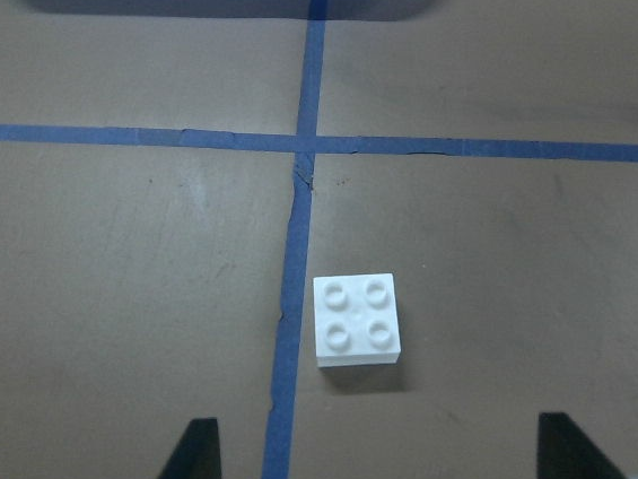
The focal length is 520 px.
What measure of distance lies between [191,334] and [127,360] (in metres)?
0.028

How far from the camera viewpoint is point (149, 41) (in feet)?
0.961

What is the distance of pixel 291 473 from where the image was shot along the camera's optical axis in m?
0.198

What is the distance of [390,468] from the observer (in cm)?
19.6

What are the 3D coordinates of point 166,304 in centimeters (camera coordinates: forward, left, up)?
(22.9, 6.6, -2.8)

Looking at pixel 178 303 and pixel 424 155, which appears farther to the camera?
pixel 424 155

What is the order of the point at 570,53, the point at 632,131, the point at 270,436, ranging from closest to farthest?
1. the point at 270,436
2. the point at 632,131
3. the point at 570,53

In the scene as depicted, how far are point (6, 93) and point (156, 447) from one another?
20.5cm

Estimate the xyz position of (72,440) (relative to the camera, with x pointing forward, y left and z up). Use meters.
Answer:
(0.208, 0.096, -0.078)

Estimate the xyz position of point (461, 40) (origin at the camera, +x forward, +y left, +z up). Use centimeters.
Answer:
(28.2, -7.8, 10.9)

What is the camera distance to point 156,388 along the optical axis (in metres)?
0.214

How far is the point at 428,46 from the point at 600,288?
153 mm

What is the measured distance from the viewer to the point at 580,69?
0.882 ft

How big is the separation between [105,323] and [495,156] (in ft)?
0.636

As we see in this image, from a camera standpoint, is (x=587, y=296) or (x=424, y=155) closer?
(x=587, y=296)

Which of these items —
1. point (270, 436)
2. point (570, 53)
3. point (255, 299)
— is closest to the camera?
point (270, 436)

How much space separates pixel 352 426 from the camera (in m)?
0.203

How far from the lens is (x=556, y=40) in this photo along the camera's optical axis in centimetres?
27.8

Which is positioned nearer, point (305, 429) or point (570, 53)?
point (305, 429)

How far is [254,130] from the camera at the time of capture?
26.4cm

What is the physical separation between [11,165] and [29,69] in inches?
2.42

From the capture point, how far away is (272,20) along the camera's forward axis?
11.58 inches

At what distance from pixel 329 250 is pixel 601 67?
0.176m
